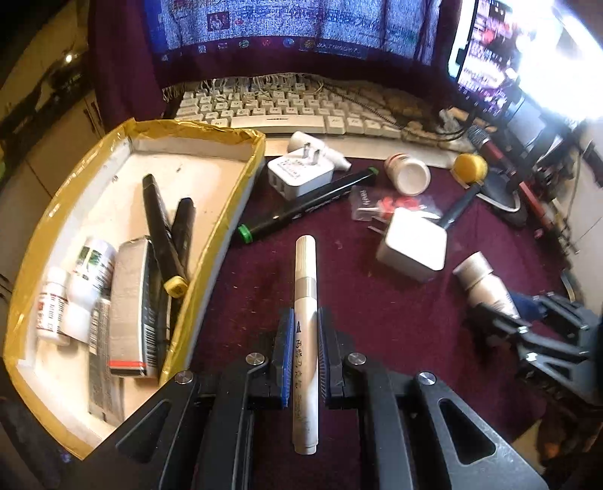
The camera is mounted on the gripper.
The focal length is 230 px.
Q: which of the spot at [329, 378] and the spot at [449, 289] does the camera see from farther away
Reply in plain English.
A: Given the spot at [329, 378] and the spot at [449, 289], the farther one from the lens is the spot at [449, 289].
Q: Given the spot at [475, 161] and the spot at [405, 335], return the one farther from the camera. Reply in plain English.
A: Of the pair the spot at [475, 161] and the spot at [405, 335], the one farther out is the spot at [475, 161].
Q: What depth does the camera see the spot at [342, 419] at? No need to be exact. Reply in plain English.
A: The spot at [342, 419] has a depth from the camera of 12 cm.
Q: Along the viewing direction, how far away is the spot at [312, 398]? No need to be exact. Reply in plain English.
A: The range from the camera to the spot at [312, 398] is 10 cm.
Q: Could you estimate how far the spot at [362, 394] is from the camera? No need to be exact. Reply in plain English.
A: The distance between the camera and the spot at [362, 394] comes out to 6 cm.
